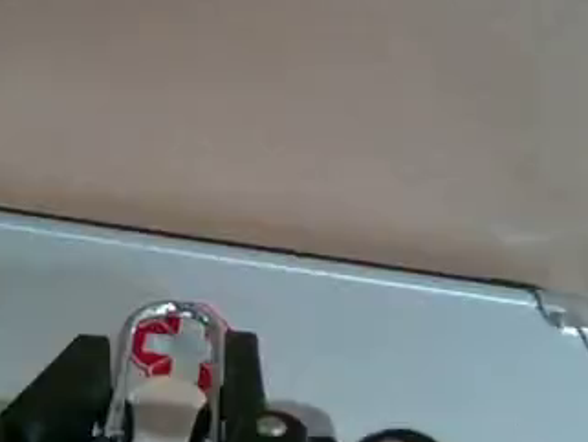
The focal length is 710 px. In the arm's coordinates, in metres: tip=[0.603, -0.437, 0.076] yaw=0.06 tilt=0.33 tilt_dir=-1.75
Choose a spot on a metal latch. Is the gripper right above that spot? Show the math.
Metal latch: at (156, 422)
Spot straight below the gripper: (163, 369)
Gap right in the image ≈ 0.001 m
Gap up in the image ≈ 0.002 m
Image right, in the arm's axes = (cos(yaw), sin(yaw)) = (cos(0.06), sin(0.06)) = (0.998, 0.060)
Image up, in the arm's axes = (-sin(yaw), cos(yaw)) = (-0.060, 0.998)
Move = gap right × image right + gap up × image up = 0.001 × (0.998, 0.060) + 0.002 × (-0.060, 0.998) = (0.001, 0.002) m
New position = tip + move = (0.603, -0.437) + (0.001, 0.002) = (0.604, -0.435) m
Distance to move = √(0.001² + 0.002²) = 0.002 m
Lined up (within 0.02 m)? 0.002 < 0.02, so yes
